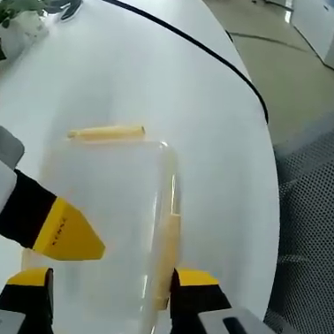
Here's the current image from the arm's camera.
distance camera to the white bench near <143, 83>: 9.5 in.
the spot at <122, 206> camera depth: 7.4 in.
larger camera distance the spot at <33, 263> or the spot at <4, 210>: The spot at <33, 263>.
